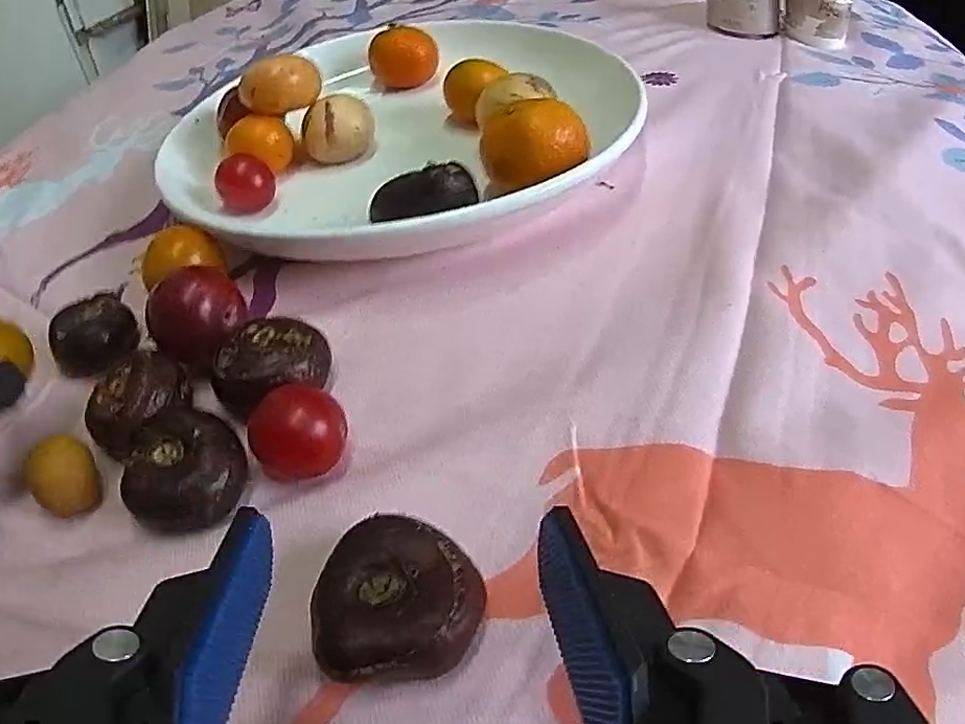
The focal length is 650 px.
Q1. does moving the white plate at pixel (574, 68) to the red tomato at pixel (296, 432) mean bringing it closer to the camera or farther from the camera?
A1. closer

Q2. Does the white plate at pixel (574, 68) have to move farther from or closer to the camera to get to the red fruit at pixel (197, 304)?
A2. closer

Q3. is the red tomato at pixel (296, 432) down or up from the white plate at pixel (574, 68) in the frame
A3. down

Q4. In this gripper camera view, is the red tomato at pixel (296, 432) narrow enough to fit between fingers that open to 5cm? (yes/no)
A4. yes

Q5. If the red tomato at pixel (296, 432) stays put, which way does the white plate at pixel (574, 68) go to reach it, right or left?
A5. left

